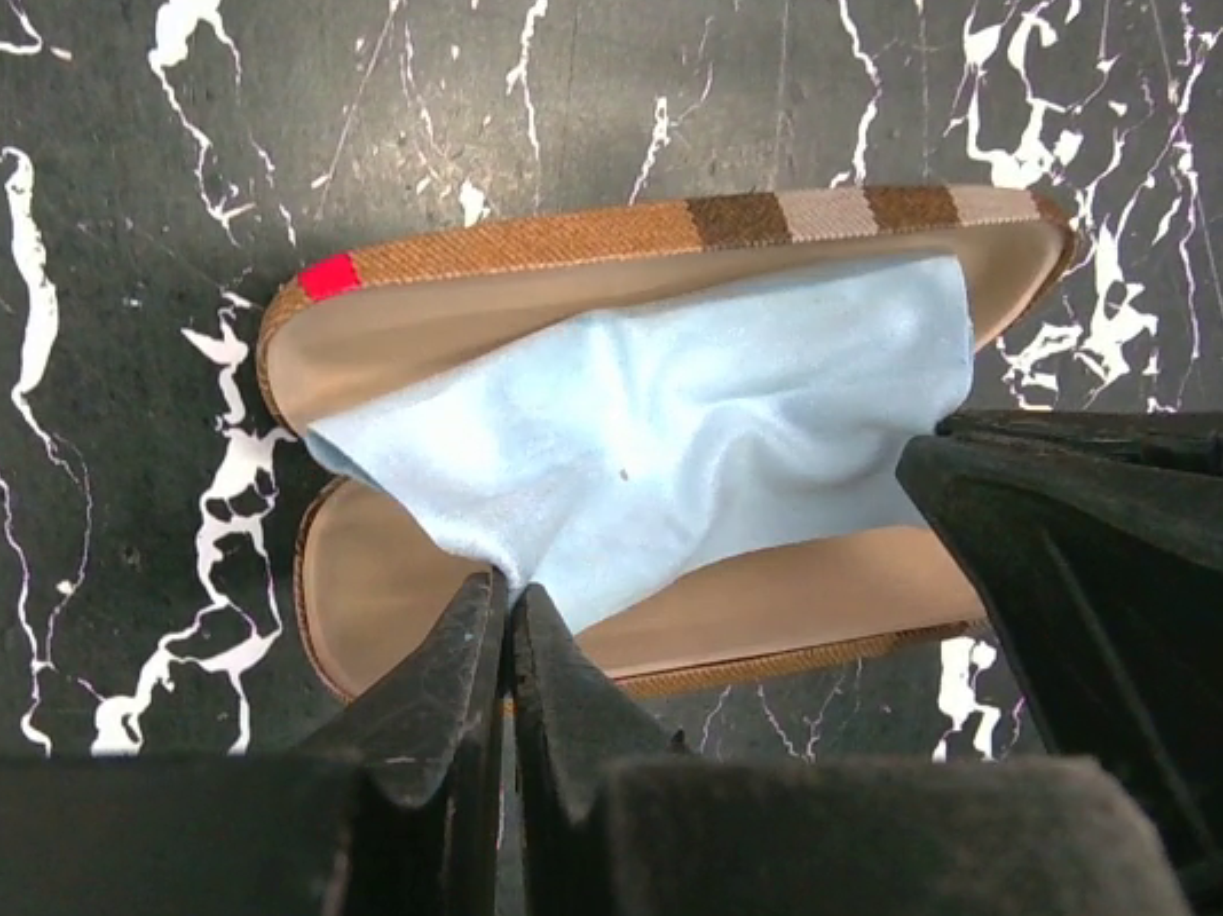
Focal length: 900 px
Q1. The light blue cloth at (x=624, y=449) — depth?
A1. 15.9 cm

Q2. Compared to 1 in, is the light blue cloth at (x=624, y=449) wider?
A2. yep

